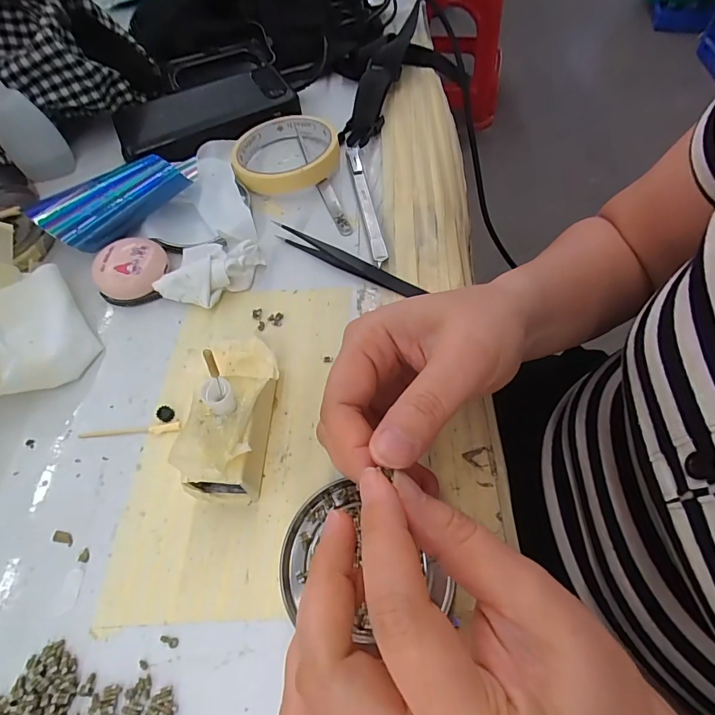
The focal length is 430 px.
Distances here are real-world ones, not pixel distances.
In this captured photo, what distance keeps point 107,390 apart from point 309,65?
15.22 inches

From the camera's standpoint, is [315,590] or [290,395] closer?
[315,590]

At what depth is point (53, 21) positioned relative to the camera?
0.33 m

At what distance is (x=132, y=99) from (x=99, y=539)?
1.248 feet

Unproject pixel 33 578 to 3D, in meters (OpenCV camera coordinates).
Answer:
(-0.161, 0.110, 0.211)

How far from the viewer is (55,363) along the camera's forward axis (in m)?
0.26

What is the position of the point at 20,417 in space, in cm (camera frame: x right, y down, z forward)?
(-20.3, 3.6, 25.7)

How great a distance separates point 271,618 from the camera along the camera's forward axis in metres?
0.20

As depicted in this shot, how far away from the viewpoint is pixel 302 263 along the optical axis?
0.31 m

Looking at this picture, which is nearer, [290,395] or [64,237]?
[290,395]

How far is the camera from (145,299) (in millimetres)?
294

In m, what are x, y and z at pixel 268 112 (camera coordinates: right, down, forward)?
(-0.078, -0.213, 0.371)

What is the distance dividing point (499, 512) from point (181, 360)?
0.21 m

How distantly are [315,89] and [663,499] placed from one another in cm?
43.7

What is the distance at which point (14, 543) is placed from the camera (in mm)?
220

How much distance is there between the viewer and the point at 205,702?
18.3cm

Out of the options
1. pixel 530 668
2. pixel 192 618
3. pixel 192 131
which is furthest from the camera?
pixel 192 131

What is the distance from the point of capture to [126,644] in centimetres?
19.4

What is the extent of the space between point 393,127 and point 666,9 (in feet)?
8.35

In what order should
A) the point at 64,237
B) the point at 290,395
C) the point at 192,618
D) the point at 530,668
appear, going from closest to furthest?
the point at 530,668 → the point at 192,618 → the point at 290,395 → the point at 64,237

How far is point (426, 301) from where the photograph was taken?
0.630ft

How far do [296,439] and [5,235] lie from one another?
9.15 inches

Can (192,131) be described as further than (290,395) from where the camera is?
Yes
